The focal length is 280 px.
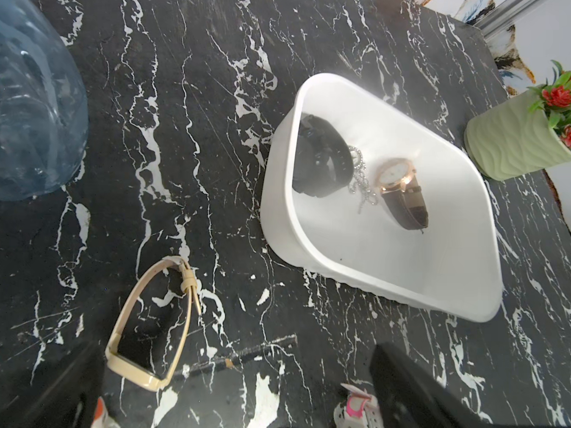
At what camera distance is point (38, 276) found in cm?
15.7

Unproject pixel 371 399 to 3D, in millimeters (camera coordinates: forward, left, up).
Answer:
(247, -64, -136)

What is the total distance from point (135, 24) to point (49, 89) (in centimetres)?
16.7

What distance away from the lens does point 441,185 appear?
0.348 m

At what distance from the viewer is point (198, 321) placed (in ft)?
0.673

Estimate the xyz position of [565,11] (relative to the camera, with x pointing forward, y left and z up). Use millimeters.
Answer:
(595, -505, 352)

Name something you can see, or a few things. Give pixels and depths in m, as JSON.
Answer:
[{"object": "brown strap", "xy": [400, 186], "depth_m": 0.321}, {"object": "beige watch", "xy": [149, 326], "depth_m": 0.186}, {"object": "black watch", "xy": [320, 163], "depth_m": 0.242}]

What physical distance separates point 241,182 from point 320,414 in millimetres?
188

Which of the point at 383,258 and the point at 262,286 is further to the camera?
the point at 383,258

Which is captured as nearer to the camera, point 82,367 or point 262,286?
point 82,367

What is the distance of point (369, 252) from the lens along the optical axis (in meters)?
0.313

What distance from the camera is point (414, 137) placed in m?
0.307

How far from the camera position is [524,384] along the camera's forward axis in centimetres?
39.9

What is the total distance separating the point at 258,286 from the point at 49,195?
0.166 metres

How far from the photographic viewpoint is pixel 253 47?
0.985 feet

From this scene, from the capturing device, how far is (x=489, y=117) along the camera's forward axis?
1.481ft

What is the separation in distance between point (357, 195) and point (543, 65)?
577 millimetres
